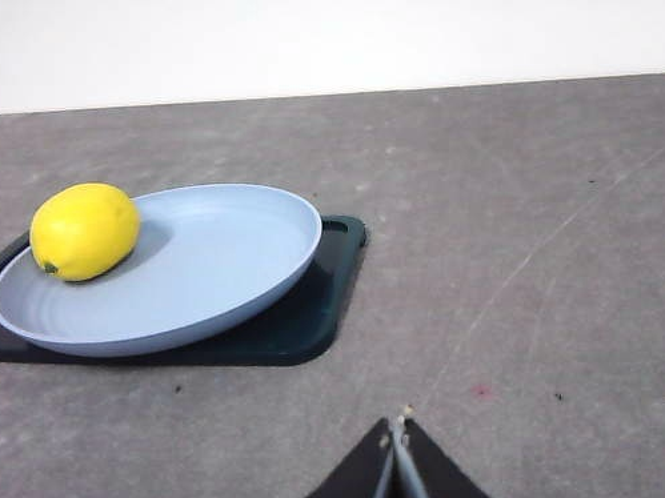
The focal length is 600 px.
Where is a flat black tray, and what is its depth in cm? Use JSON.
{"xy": [320, 306], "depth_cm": 35.9}
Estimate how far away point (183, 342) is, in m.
0.320
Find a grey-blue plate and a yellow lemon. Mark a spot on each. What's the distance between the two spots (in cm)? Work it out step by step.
Grey-blue plate: pixel (197, 272), depth ≈ 39.9 cm
Yellow lemon: pixel (84, 231), depth ≈ 37.4 cm
Gap across the image ≈ 6.6 cm
Depth gap = 39.9 − 37.4 = 2.5 cm
Distance = √(gap across the image² + depth gap²) = √(6.6² + 2.5²) = 7.1 cm
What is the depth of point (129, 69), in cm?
74.6
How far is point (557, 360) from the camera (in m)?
0.312
